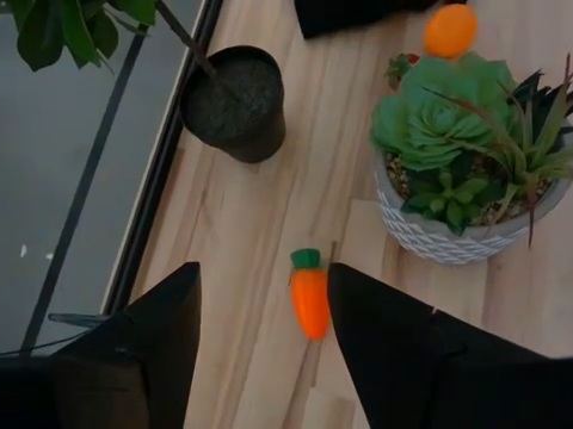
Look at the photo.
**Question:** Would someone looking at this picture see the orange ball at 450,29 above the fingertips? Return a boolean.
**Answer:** True.

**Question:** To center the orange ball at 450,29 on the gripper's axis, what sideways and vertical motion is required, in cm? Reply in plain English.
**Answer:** In gripper coordinates, pointing the fingers straight at the orange ball at 450,29 calls for a shift of 22.3 centimetres to the right and 10.7 centimetres up.

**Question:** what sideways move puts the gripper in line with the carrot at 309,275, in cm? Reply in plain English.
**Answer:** To be in line with the carrot at 309,275, the fingertips should slide 6.7 centimetres to the right.

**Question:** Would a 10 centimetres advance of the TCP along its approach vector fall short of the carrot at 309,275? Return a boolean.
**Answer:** true

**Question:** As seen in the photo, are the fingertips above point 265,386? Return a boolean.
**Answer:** True.

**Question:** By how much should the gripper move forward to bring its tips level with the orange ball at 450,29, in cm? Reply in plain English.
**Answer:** The forward offset of the orange ball at 450,29 from the gripper's fingertips along the gripper's pointing direction is 36.0 centimetres.

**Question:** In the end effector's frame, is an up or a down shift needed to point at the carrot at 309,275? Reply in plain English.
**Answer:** In the gripper frame, pointing straight at the carrot at 309,275 requires the gripper to move down.

